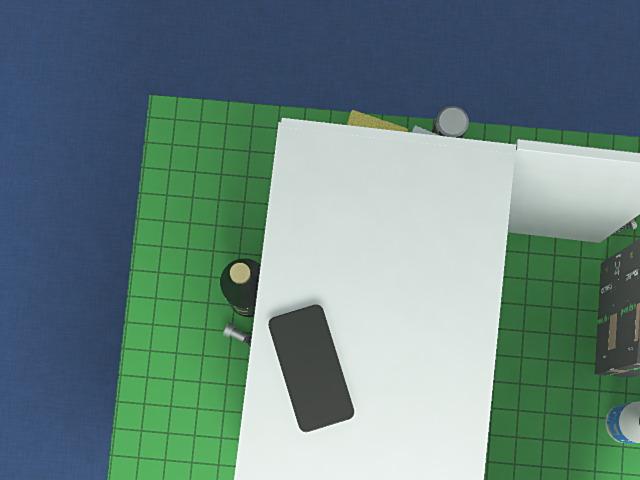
Give the depth of the bottle at 241,285 relative to the camera. Use meters. Leave out the unit.
=> 2.03
Tell me how far into the scene the phone at 311,368 sits, measured from the camera. Use meters. Leave out the unit.
=> 1.66
Which has more distance from the camera: pixel 397,189 or the bolt at 236,334?
=> bolt at 236,334
Estimate depth: pixel 470,394. Use meters. Leave out the unit.
=> 1.66
What's the distance from my viewpoint to pixel 58,74, in meters? Leave out the unit.
=> 3.06
When you look at this photo, can you tell me which of the two, the can at 451,122 or pixel 422,256, is positioned farther away from the camera that took it?
=> can at 451,122
What's the camera depth reading for pixel 194,136, in meters? Leave out the unit.
=> 2.34
Report the point-to-point distance between the can at 451,122 and the bottle at 241,285. Use meters. Leave out the unit.
=> 0.46
